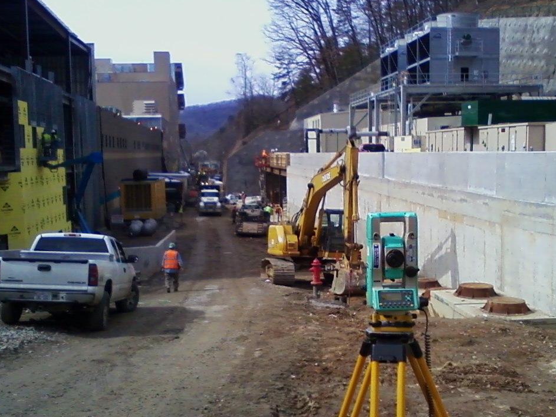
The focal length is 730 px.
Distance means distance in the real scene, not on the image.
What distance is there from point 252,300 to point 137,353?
8.59 meters

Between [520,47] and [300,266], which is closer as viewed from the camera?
[300,266]

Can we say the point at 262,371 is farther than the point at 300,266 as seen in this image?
No

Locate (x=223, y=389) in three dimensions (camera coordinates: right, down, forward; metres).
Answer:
(-0.70, 2.35, 9.44)

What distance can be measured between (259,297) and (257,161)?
4924 centimetres

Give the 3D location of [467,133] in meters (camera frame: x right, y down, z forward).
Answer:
(8.72, -3.46, 33.26)

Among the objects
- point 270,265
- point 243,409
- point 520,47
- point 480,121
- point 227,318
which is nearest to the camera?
point 243,409

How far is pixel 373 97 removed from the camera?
2243 inches

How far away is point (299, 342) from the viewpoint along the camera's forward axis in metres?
12.7

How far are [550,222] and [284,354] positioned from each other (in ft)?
18.8

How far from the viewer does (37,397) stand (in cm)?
910

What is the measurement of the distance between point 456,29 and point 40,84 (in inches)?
1391

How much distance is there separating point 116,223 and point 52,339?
36093 millimetres

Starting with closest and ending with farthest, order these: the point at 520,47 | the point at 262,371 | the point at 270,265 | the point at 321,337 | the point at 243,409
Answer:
the point at 243,409, the point at 262,371, the point at 321,337, the point at 270,265, the point at 520,47

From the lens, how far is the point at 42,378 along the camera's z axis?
33.2ft

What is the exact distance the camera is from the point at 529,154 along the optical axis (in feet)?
48.8

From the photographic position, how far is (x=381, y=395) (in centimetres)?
893

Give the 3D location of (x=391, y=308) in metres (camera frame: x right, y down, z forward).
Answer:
(0.77, 0.67, 4.87)

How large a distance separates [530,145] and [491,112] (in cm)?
1107

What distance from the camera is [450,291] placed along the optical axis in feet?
55.0

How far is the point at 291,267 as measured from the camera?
25.3 meters

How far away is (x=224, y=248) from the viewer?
39600 millimetres

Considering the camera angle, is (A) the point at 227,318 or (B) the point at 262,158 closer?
(A) the point at 227,318
